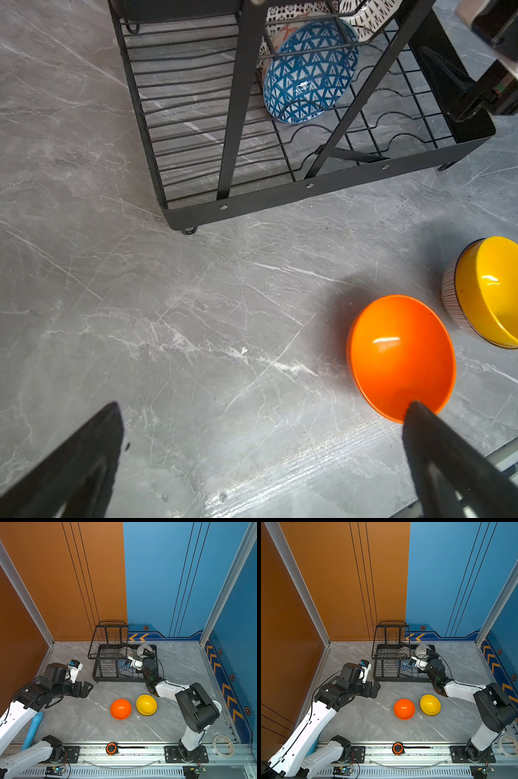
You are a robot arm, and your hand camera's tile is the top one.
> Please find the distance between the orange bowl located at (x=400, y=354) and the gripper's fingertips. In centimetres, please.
27.4 cm
